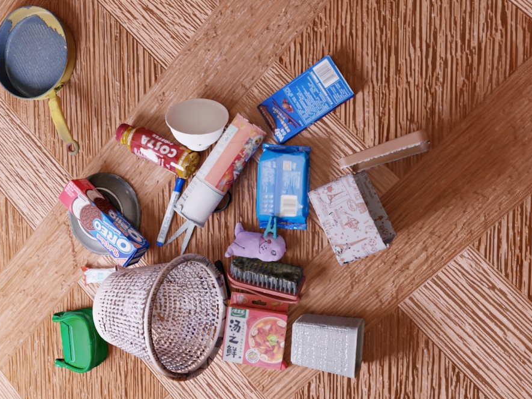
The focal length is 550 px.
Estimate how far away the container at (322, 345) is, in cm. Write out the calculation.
Edge pixels: (291, 345), (363, 345)
Physical size across the view ≈ 12.8 cm
Size in pixels = 363 − 291 = 72 px
Depth = focal length × physical size / size in pixels = 550 × 12.8 / 72 = 97.8 cm
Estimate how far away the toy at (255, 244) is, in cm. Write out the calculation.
Edge pixels: (234, 233), (286, 250)
Physical size across the view ≈ 10.2 cm
Size in pixels = √((286 − 234)² + (250 − 233)²) = 55 px
Depth = focal length × physical size / size in pixels = 550 × 10.2 / 55 = 102.0 cm
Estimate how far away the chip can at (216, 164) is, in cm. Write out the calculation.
Edge pixels: (252, 124), (185, 219)
Physical size across the view ≈ 21.7 cm
Size in pixels = √((252 − 185)² + (219 − 124)²) = 116 px
Depth = focal length × physical size / size in pixels = 550 × 21.7 / 116 = 102.9 cm
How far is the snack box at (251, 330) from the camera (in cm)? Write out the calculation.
Edge pixels: (255, 295), (255, 366)
Physical size across the view ≈ 13.3 cm
Size in pixels = 366 − 295 = 71 px
Depth = focal length × physical size / size in pixels = 550 × 13.3 / 71 = 103.0 cm
